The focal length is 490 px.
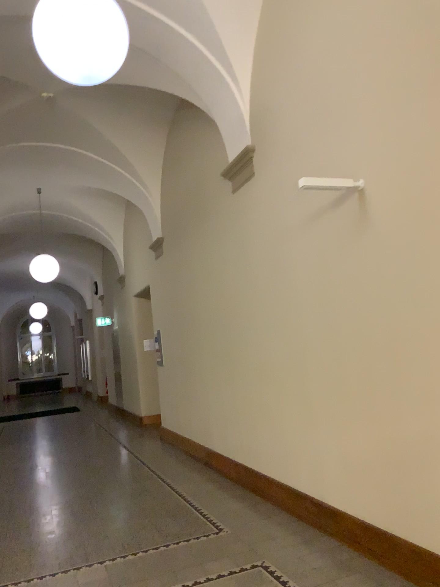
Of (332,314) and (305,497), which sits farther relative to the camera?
(305,497)

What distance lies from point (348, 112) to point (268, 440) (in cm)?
291

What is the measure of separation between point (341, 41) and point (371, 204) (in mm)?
1125

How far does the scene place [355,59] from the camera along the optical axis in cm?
309

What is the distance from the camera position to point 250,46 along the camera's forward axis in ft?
14.1

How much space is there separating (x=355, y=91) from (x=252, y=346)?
2.50m

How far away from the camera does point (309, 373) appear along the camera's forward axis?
3.81m

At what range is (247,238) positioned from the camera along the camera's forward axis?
4734 mm

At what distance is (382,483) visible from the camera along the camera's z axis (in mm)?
3059

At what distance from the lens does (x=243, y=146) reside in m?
4.70

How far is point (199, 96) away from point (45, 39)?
2.62 m

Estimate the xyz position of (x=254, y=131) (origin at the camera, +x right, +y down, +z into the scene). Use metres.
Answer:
(0.33, -1.44, 4.48)

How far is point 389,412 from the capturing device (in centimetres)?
298

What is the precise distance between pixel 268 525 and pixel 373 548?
1001 mm

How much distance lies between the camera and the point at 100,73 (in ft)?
8.15

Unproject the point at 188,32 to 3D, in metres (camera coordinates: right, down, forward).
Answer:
(-0.28, -2.31, 4.40)

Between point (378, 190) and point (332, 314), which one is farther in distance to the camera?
point (332, 314)

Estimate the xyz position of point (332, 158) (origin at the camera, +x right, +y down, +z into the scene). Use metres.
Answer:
(0.78, -0.89, 3.37)

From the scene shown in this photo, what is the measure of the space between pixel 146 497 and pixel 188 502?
506 mm

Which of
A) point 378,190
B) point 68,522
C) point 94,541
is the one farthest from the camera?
point 68,522

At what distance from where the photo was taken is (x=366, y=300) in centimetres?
312

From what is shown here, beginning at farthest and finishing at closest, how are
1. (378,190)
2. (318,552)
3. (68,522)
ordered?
(68,522) → (318,552) → (378,190)
